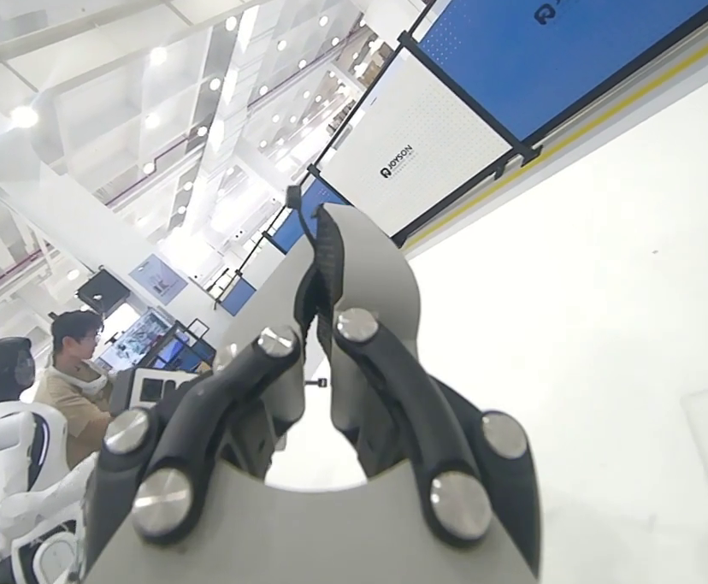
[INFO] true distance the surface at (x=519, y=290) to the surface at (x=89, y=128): 584.8 cm.
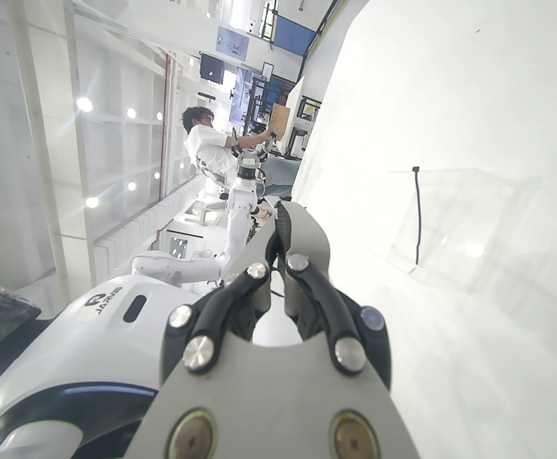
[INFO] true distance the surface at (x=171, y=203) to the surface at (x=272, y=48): 435.0 cm.
